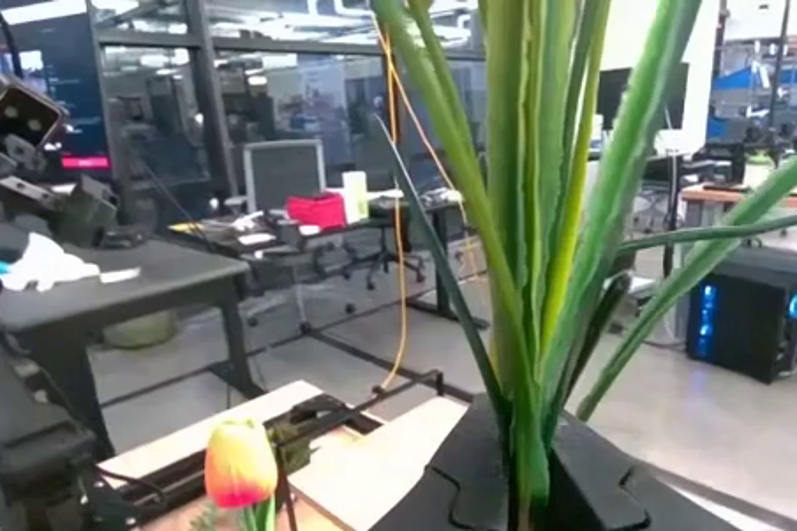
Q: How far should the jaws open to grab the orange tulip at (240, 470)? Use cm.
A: approximately 3 cm
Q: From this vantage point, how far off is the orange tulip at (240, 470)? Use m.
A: approximately 0.28 m
